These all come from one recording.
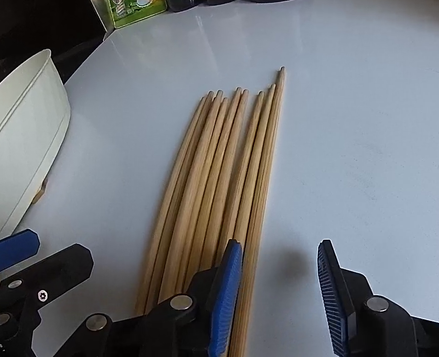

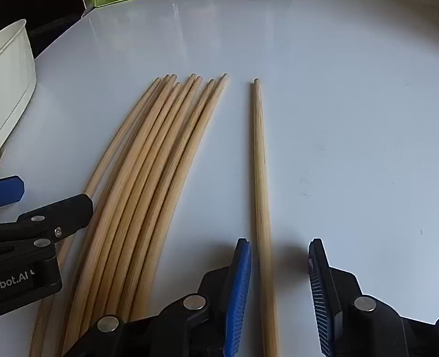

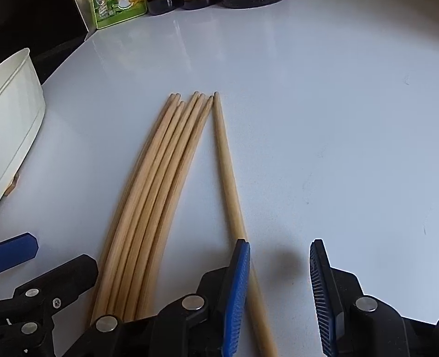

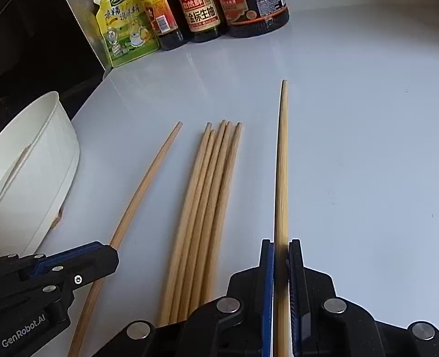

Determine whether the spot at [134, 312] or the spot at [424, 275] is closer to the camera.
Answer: It looks like the spot at [424, 275] is nearer.
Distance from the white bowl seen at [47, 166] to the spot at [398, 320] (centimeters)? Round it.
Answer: approx 32 centimetres
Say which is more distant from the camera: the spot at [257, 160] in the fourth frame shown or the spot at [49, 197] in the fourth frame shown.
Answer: The spot at [49, 197] in the fourth frame shown is farther.
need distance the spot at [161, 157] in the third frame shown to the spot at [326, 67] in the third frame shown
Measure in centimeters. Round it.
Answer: About 15 centimetres, straight-line.
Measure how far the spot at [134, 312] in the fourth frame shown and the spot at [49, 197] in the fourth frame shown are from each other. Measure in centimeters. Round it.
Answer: Around 16 centimetres.
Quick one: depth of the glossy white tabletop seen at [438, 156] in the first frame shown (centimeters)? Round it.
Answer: Approximately 13 centimetres.
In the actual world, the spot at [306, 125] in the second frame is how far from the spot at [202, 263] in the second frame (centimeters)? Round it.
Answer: Around 11 centimetres.
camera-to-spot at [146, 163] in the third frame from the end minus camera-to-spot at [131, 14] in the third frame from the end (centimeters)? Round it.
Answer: -20 centimetres, approximately.
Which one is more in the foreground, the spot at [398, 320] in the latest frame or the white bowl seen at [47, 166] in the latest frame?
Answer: The spot at [398, 320] in the latest frame is closest.
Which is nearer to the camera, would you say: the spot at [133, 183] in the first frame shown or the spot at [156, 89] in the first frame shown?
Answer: I'd say the spot at [133, 183] in the first frame shown.
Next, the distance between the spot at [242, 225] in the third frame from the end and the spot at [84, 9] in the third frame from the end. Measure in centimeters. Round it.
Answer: Looks like 54 centimetres.
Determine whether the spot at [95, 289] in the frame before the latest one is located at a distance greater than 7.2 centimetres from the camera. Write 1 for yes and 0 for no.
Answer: 1
